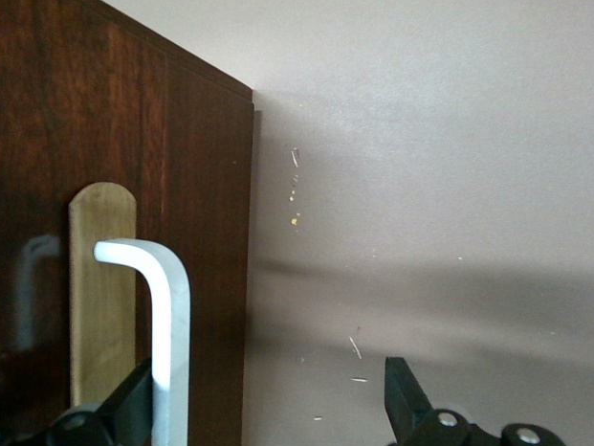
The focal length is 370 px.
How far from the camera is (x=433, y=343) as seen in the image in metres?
0.246

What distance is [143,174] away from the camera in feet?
0.554

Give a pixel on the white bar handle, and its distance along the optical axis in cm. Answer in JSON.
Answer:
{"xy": [169, 326], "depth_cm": 13.1}

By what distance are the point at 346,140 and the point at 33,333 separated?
20.2cm

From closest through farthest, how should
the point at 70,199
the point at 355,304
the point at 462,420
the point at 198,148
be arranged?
1. the point at 462,420
2. the point at 70,199
3. the point at 198,148
4. the point at 355,304

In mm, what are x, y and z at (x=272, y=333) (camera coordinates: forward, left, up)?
(286, 19, -85)

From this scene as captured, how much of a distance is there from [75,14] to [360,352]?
0.809ft

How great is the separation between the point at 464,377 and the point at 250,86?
0.251m

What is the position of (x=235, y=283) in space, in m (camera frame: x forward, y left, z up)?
(0.263, 0.043, -0.043)

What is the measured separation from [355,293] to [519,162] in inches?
5.24

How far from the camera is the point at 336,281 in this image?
0.266 m

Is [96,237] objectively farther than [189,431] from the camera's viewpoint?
No

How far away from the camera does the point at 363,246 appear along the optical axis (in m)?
0.257

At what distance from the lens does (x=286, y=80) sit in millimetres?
264

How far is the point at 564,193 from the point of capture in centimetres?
21.4

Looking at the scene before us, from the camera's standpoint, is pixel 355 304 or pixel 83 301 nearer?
pixel 83 301

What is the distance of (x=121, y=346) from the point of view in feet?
0.516

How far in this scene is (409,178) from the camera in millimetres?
242
